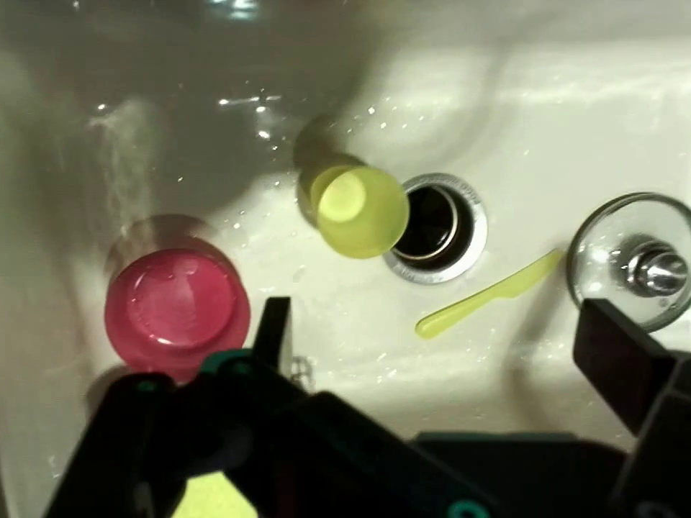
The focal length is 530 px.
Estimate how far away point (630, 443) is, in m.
0.490
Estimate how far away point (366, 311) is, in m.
0.531
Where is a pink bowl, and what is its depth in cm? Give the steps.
Position in the image: (178, 308)
Endpoints: (116, 350), (236, 272)
Size in pixels = sqrt((236 - 116)^2 + (350 - 272)^2) = 143 px
Actual size: about 12.1 cm
Depth = focal length * actual size / size in pixels = 530 * 12.1 / 143 = 44.8 cm
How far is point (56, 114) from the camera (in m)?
0.431
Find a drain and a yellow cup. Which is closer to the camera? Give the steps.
Drain: at (437, 249), depth: about 53.1 cm
Yellow cup: at (360, 206), depth: about 41.9 cm
Comparison: 41.9 < 53.1
Closer to the camera: yellow cup
